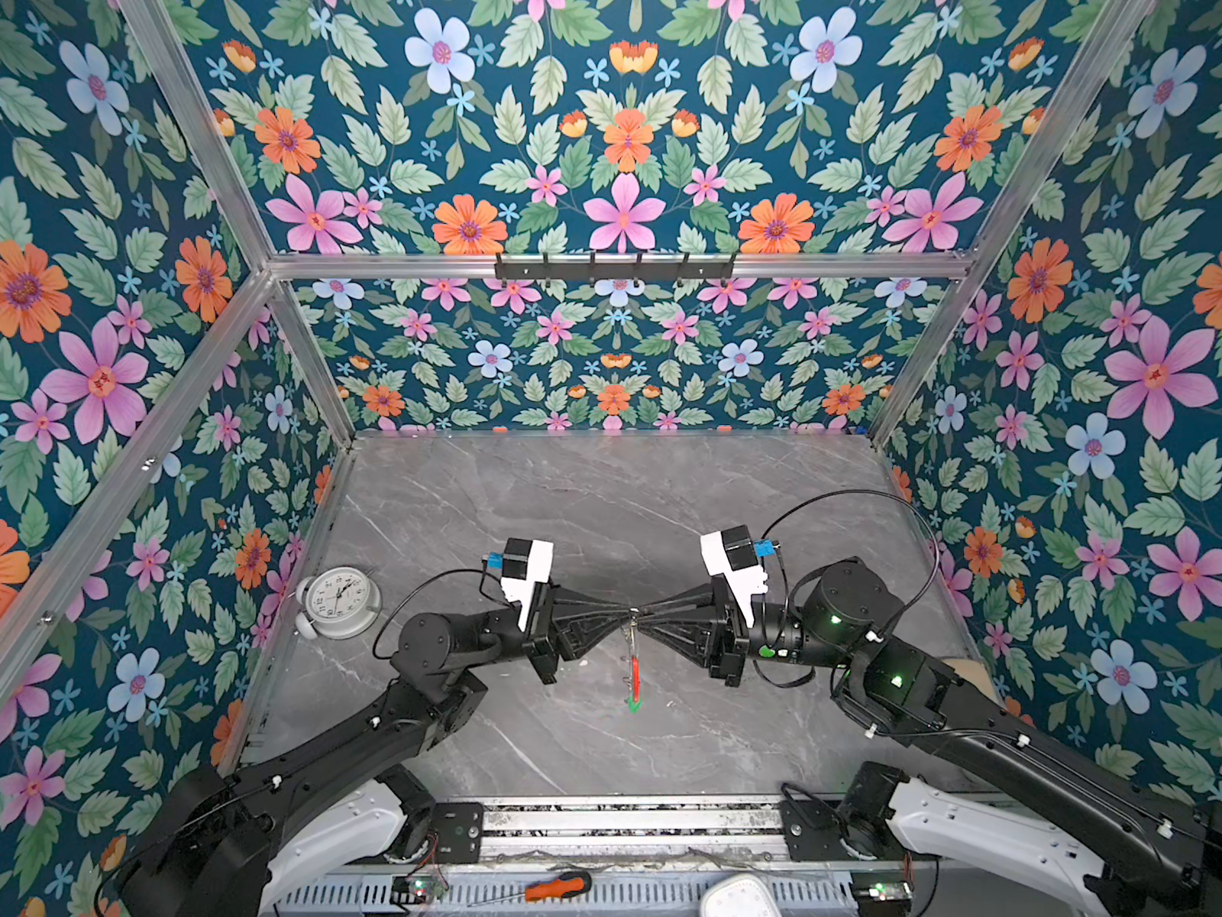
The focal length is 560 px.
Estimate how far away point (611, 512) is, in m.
1.11
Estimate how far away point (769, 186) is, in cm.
86.5
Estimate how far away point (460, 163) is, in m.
0.83
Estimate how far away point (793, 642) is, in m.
0.54
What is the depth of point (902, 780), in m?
0.66
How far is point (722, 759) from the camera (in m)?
0.82
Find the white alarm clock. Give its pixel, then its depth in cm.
(334, 603), 92.7 cm
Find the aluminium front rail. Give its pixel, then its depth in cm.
(706, 834), 76.3 cm
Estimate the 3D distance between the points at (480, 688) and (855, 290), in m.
0.92
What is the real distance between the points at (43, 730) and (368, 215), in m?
0.79
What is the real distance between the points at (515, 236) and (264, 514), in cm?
65.5
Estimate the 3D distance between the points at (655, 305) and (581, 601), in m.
0.66
